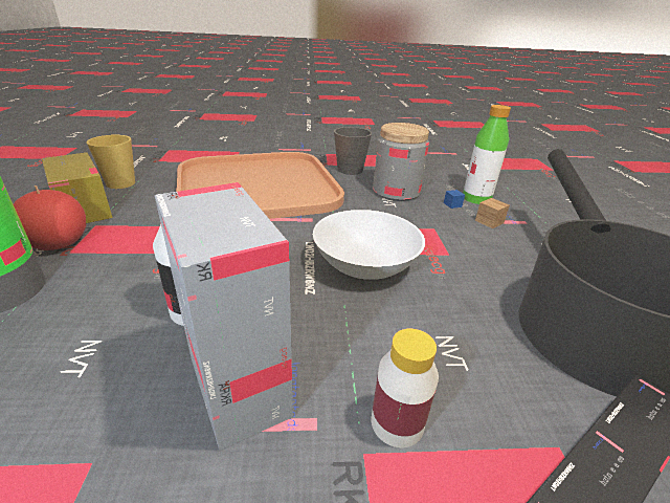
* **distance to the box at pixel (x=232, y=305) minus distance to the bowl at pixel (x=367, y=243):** -30.8 centimetres
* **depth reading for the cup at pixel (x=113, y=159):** 63.2 centimetres
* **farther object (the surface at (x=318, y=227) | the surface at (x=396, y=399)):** the surface at (x=318, y=227)
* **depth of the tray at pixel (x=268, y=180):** 71.7 centimetres
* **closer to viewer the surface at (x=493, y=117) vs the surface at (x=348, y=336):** the surface at (x=348, y=336)
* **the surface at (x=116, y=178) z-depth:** 65.3 centimetres
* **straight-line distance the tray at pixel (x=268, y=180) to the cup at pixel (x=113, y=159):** 25.7 centimetres
